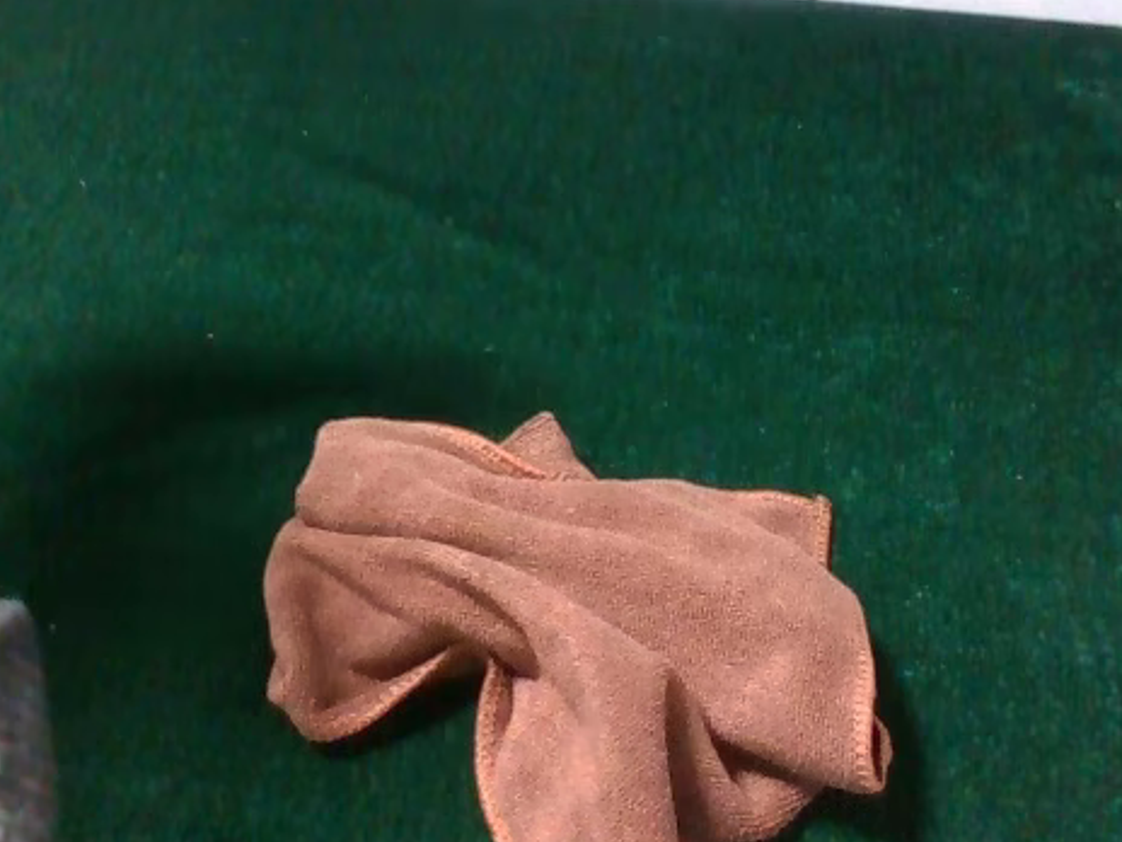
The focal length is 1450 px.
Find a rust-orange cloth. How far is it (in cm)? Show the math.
Position in the image: (576, 635)
Opposite edges: (272, 652), (871, 652)
Size in pixels = 871 − 272 = 599 px
Real size ≈ 17.4 cm
Depth = focal length × real size ÷ size in pixels = 1450 × 17.4 ÷ 599 = 42.1 cm
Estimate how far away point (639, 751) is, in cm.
37.9
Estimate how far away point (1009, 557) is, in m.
0.46
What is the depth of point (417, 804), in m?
0.41
